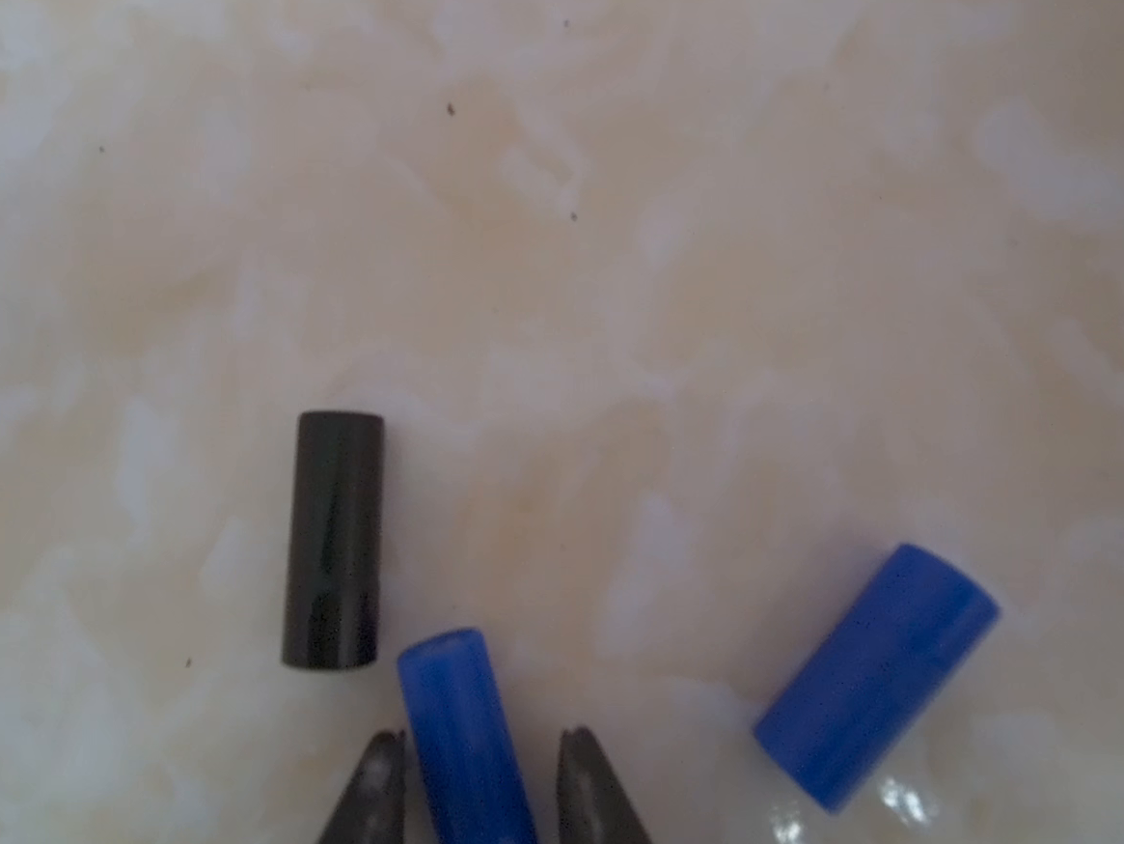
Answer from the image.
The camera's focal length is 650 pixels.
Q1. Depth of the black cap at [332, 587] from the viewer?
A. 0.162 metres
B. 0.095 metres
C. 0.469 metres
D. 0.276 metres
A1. B

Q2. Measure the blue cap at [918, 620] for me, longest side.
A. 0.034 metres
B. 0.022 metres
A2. A

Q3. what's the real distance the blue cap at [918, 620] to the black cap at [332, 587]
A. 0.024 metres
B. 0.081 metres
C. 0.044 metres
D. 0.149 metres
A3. B

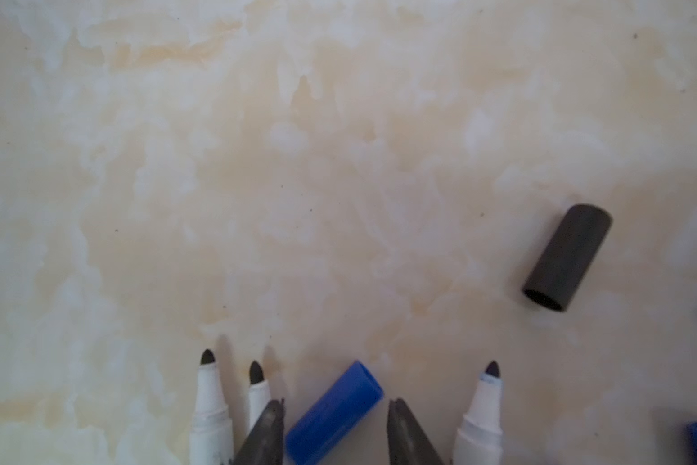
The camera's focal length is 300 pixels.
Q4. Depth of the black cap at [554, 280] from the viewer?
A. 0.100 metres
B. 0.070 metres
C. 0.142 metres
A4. A

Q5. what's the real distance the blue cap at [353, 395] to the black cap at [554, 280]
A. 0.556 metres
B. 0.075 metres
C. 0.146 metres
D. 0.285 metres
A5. B

